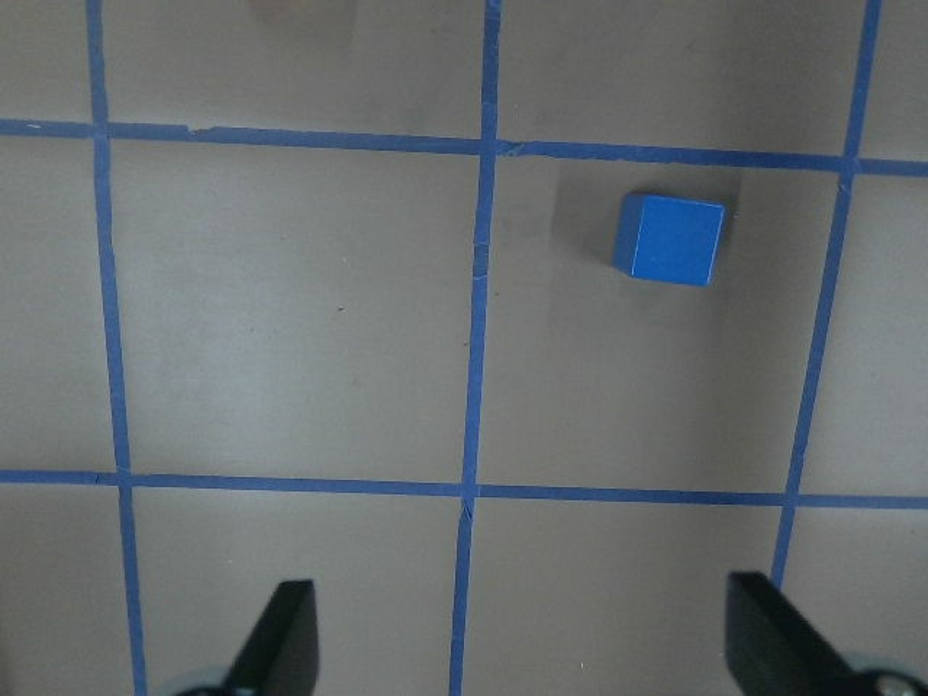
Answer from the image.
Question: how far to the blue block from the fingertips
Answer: 29.3 centimetres

